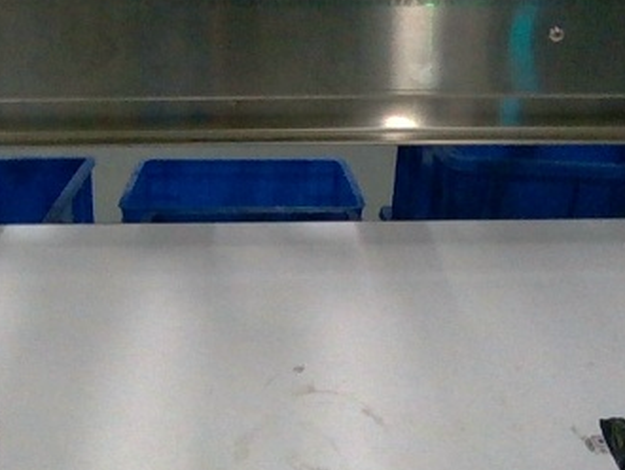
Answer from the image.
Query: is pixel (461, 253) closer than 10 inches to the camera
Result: no
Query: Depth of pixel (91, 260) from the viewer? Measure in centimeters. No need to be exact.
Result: 53 centimeters
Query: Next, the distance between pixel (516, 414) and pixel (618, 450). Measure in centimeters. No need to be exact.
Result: 32 centimeters
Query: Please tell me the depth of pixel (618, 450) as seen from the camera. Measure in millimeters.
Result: 107 millimeters
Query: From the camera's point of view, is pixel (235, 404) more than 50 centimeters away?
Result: no
